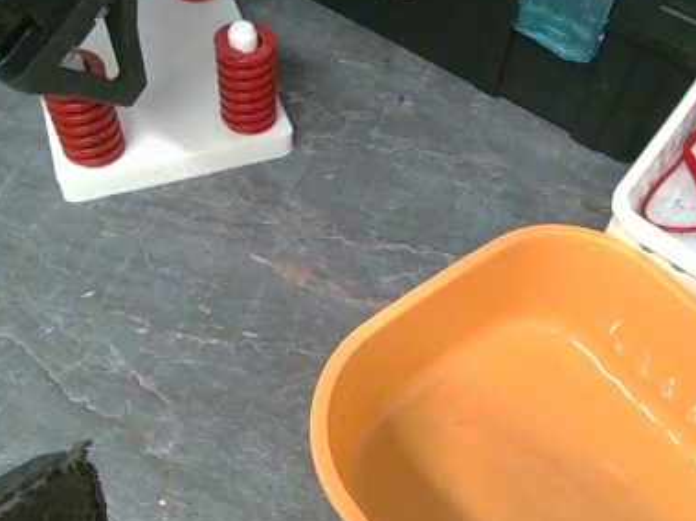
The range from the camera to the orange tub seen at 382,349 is 27.2 centimetres.
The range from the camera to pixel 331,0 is 45.8 centimetres.
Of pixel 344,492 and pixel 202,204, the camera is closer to pixel 344,492.
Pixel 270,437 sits 30.5 centimetres from the camera.
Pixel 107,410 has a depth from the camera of 30.9 centimetres.
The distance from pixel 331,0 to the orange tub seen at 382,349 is 27.5 centimetres.
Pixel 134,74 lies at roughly 33.5 centimetres from the camera.
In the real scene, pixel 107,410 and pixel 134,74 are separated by 15.0 centimetres, point to point.
